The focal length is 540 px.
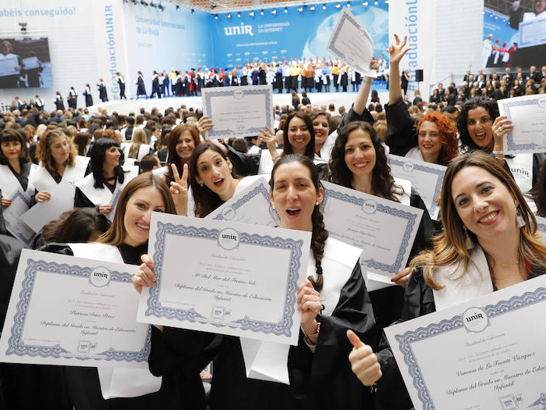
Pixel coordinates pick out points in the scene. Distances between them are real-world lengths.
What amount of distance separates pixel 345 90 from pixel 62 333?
84.6 ft

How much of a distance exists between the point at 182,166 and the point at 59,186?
4.09ft

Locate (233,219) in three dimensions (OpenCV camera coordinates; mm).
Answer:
(-239, 85, 3291)

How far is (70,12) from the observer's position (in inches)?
1173

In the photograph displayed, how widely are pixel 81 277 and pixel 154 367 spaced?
1.49ft

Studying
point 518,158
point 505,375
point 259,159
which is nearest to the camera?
point 505,375

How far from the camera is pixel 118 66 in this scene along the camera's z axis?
28.2 meters

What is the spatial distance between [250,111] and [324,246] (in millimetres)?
3003

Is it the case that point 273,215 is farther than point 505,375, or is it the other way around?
point 273,215

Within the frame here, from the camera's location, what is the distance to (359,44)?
498cm

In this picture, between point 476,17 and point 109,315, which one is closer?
point 109,315

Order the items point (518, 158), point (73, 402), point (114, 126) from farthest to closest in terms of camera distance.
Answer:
1. point (114, 126)
2. point (518, 158)
3. point (73, 402)

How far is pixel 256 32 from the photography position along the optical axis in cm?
3442

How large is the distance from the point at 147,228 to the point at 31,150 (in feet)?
20.1

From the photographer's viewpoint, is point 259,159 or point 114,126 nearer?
point 259,159

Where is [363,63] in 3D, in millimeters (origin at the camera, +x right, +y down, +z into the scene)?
(836, -1309, 4997)

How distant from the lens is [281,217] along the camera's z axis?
248 centimetres

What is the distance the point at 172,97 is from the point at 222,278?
28.5m

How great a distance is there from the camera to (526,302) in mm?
1661

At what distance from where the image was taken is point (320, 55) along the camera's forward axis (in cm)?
3268

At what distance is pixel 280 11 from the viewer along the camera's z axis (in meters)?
33.2

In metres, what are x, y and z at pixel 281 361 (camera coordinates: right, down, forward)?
(0.04, 0.61, 2.10)

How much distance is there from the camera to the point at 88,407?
94.0 inches
